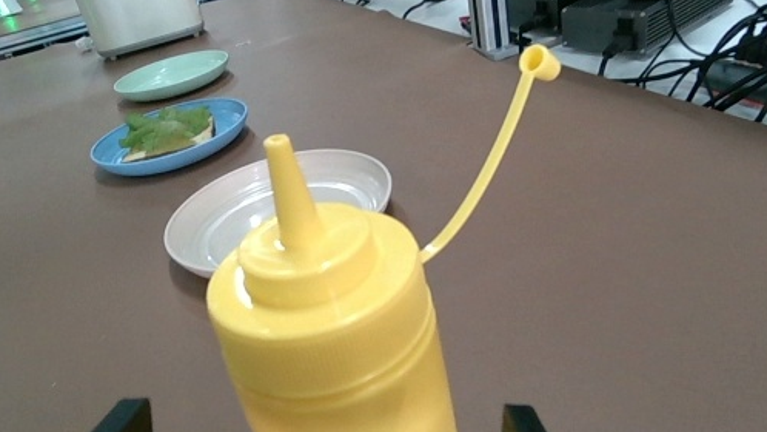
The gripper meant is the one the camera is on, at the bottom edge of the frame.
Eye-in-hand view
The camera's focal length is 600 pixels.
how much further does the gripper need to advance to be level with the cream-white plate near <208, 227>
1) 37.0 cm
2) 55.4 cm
1) 37.0 cm
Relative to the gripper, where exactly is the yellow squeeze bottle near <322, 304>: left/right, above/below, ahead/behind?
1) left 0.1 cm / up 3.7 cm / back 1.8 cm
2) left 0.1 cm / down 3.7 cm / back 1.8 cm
1) left 0.1 cm / up 3.7 cm / back 1.8 cm
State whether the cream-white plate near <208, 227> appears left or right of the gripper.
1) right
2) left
2) left
